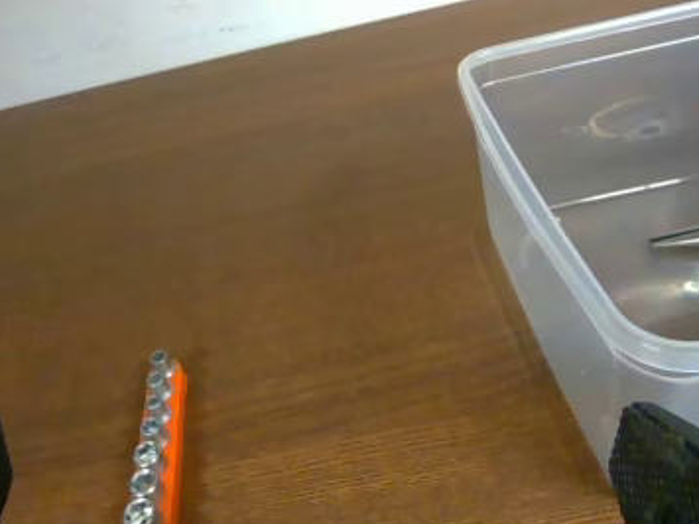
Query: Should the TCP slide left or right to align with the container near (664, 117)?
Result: The container near (664, 117)? right.
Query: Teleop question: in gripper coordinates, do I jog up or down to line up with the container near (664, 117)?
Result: It's down.
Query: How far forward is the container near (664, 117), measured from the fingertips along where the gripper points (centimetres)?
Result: Approx. 23.7 centimetres.
